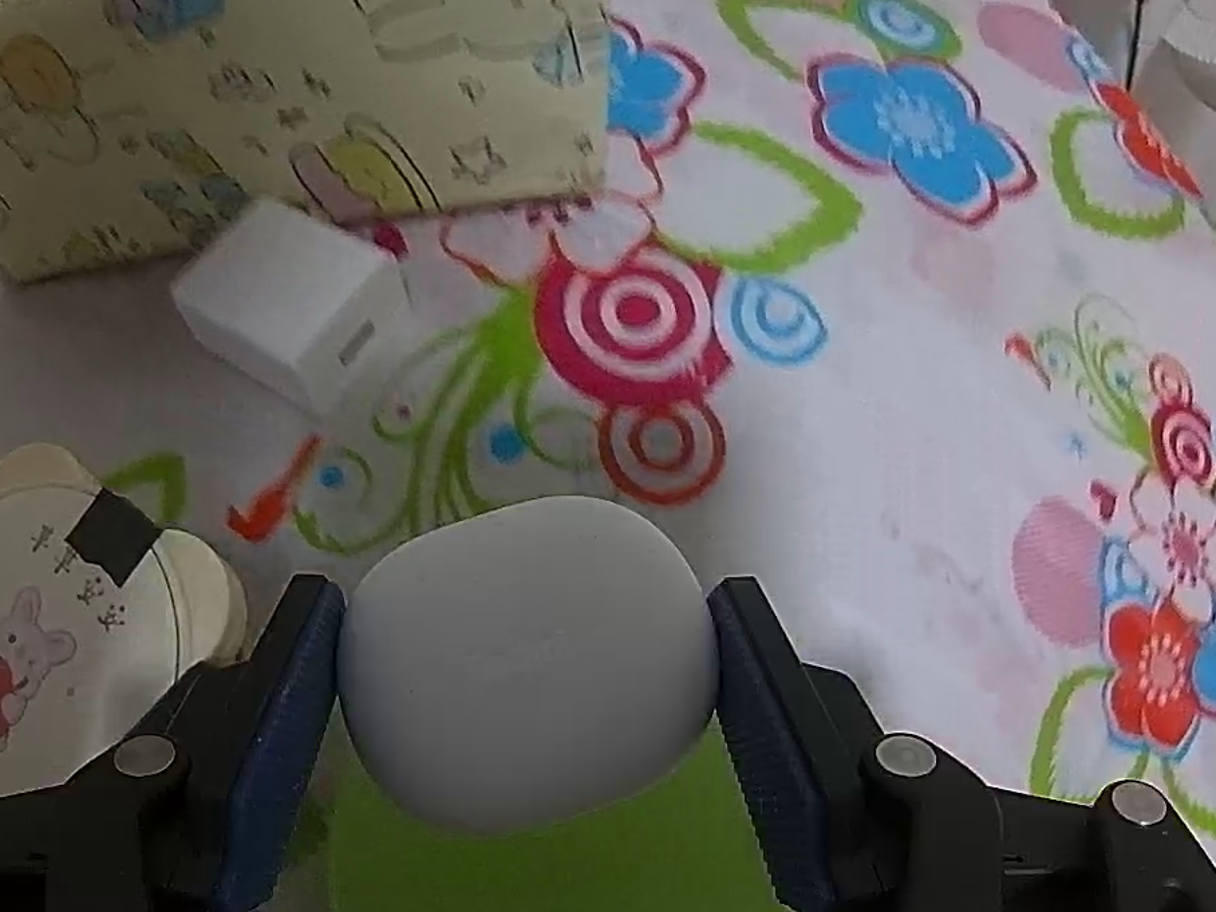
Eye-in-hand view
Q: What is the depth value of the white box at <296, 300>, in meters?
A: 0.189 m.
Q: In this image, is the white box at <296, 300> narrower than 0.043 m? Reply YES or NO.
A: NO.
